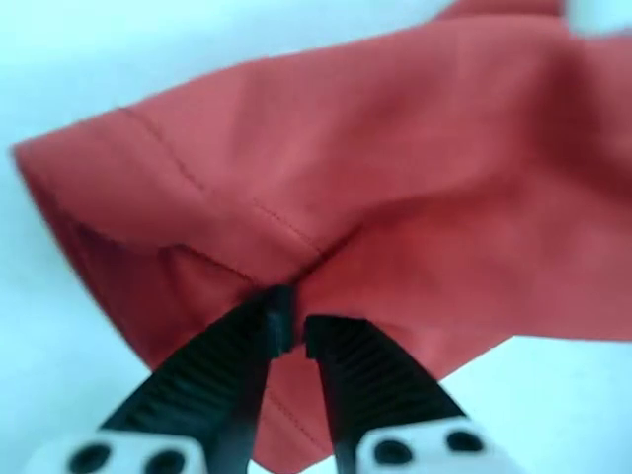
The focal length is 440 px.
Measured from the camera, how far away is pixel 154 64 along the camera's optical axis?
0.355 ft

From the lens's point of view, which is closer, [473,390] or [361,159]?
[361,159]

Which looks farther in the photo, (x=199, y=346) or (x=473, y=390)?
(x=473, y=390)

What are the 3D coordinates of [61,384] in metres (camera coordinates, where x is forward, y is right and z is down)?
(0.153, -0.087, 0.050)

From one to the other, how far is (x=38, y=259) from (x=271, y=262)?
0.07 meters

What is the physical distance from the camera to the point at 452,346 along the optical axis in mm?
149

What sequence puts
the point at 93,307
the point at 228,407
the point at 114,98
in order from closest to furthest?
the point at 228,407 < the point at 114,98 < the point at 93,307

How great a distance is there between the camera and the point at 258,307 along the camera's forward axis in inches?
4.72

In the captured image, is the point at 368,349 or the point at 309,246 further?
the point at 309,246

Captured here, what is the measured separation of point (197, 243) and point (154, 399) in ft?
0.17

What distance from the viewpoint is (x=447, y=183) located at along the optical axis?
13.0 centimetres

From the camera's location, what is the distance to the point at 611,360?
0.16 m

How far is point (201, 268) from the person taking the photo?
5.26 inches

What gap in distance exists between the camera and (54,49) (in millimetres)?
103

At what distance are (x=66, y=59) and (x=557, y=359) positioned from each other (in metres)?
0.18

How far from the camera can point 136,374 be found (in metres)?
0.15

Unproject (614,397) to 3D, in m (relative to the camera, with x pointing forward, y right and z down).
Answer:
(0.175, 0.117, 0.063)

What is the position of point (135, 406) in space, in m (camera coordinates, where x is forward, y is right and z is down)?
(0.085, -0.034, 0.032)

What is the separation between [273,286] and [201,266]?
22 millimetres

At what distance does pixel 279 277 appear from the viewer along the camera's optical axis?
0.14 m

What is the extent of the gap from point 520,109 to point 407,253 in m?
0.05

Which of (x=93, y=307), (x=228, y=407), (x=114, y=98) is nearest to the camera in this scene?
(x=228, y=407)

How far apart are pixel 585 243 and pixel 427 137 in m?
0.06
